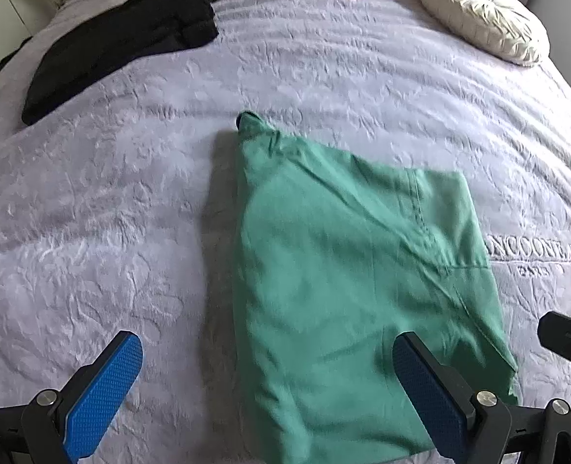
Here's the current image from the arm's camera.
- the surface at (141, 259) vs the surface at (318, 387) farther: surface at (141, 259)
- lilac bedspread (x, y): (92, 216)
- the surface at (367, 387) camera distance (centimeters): 20.9
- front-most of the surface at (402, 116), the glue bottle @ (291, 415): Not in the image.
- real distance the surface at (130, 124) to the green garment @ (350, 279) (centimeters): 35.0
